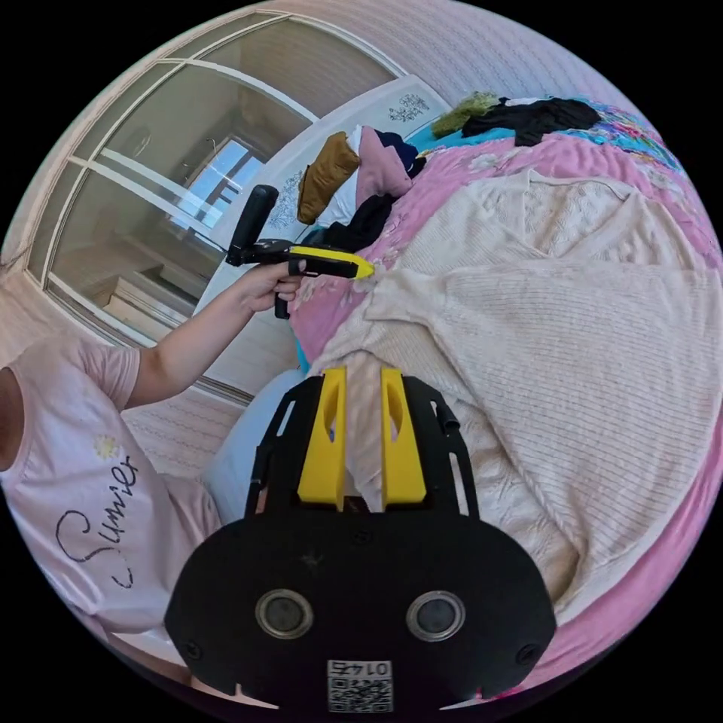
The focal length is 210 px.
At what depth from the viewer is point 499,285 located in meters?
0.183

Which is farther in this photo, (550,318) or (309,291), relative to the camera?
(309,291)

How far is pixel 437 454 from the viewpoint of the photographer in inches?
2.76

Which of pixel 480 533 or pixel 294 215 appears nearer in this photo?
pixel 480 533

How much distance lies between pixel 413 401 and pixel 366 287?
30.5 cm

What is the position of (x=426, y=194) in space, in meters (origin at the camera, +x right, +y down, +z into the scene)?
(0.141, -0.390, 0.368)

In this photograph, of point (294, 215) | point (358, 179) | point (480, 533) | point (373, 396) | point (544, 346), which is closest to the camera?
point (480, 533)

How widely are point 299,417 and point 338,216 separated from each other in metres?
0.660

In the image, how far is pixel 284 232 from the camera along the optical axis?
0.927m

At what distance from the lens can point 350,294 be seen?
38.8 cm

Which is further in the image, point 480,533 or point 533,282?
point 533,282

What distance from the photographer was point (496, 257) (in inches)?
7.94

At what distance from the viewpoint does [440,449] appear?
71 millimetres

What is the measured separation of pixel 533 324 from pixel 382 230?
1.301ft

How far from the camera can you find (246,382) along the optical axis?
1.494 m

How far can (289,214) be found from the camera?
887 mm

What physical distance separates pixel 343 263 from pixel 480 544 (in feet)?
0.935

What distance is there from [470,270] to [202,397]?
1.729 m

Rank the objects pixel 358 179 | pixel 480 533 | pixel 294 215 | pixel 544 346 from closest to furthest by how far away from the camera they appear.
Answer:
pixel 480 533 < pixel 544 346 < pixel 358 179 < pixel 294 215

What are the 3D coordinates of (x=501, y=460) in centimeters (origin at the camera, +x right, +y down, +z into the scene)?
(9.9, 6.6, 12.6)

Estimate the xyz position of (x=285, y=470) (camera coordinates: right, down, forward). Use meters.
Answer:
(-0.027, 0.034, 0.064)

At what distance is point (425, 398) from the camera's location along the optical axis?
0.094 metres

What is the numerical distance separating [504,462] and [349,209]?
66.3 centimetres
